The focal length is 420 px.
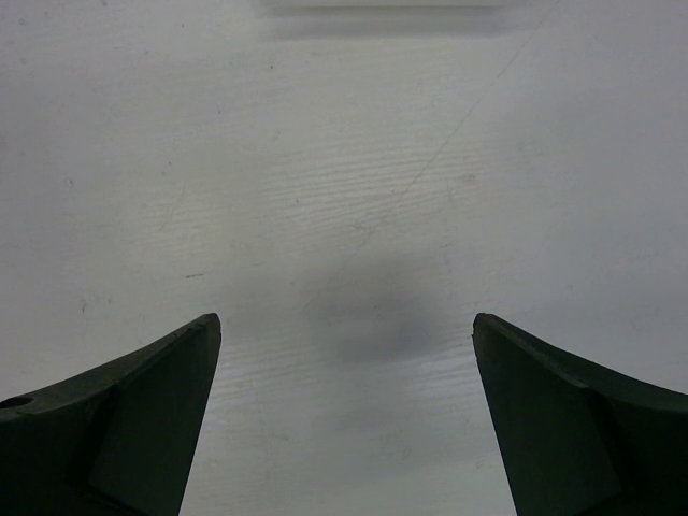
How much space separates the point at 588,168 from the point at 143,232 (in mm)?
232

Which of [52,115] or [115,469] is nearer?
[115,469]

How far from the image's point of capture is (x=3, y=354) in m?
0.227

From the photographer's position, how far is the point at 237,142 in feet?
0.712

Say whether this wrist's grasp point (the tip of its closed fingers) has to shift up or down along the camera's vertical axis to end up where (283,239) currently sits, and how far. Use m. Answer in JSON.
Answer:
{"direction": "up", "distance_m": 0.031}

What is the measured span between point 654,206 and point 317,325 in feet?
0.599

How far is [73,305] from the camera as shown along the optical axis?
0.736 feet

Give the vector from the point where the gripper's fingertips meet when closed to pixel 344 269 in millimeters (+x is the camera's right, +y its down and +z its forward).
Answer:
(-3, -16, 70)

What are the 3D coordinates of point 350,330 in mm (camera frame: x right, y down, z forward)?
(-1, 34, 221)

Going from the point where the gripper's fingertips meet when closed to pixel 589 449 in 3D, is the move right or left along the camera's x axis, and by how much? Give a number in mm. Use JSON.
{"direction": "right", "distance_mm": 46}

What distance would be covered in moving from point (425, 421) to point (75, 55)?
265mm

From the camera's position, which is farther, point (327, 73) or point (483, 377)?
point (327, 73)

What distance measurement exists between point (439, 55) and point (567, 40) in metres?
0.064

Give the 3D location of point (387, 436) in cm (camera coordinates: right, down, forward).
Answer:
(1.8, 9.1, 22.3)

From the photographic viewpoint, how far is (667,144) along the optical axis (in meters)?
0.211

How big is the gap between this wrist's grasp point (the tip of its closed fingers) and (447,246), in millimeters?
88

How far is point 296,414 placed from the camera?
0.224 m

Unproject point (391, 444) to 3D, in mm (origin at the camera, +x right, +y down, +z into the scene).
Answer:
(21, 95, 224)

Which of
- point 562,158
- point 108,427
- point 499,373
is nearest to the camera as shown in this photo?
point 108,427

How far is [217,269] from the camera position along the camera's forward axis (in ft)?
0.725

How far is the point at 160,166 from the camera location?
21.9cm

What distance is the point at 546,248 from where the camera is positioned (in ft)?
0.707

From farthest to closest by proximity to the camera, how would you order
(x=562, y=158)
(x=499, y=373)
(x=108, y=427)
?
(x=562, y=158), (x=499, y=373), (x=108, y=427)

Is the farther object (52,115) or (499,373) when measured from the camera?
(52,115)

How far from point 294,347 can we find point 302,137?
0.109 m

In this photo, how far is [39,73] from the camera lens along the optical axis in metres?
0.219

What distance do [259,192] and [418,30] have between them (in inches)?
4.51
